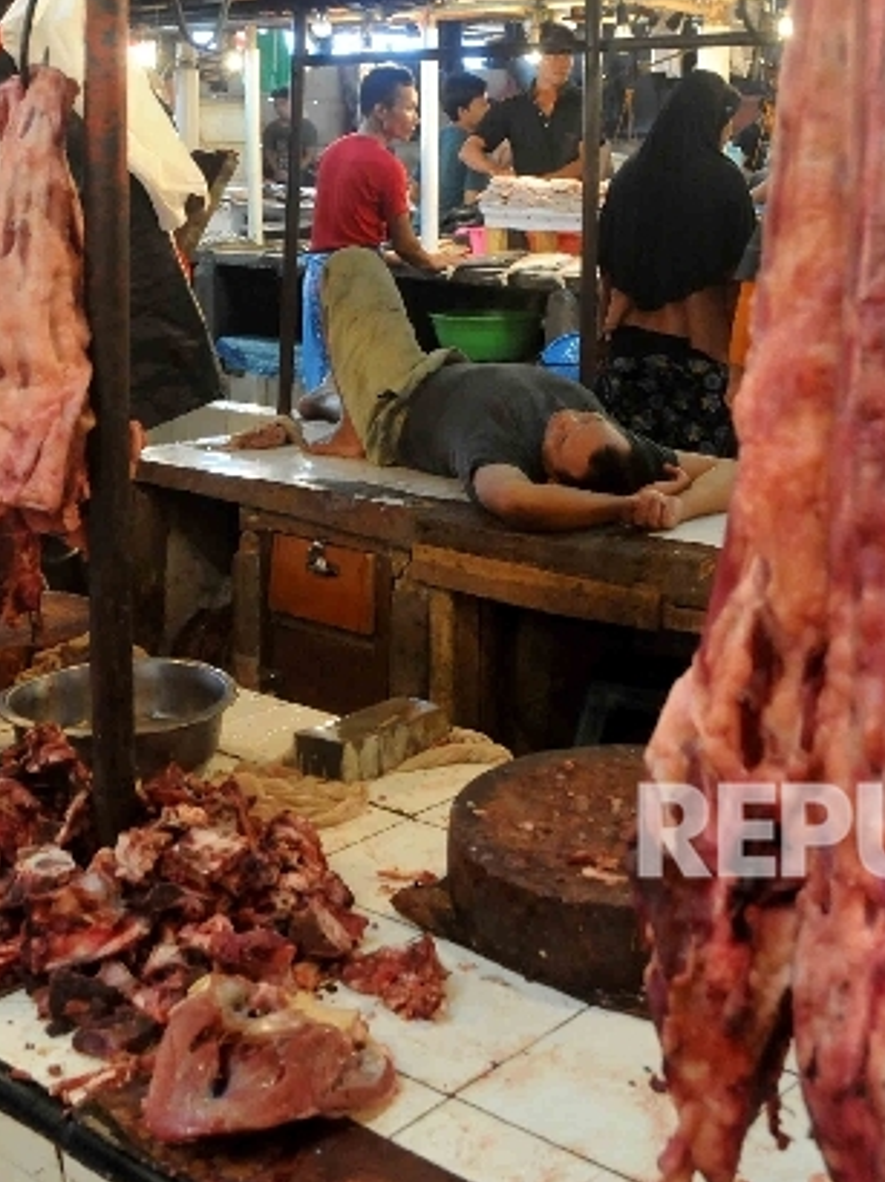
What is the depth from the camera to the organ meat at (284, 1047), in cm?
238.1
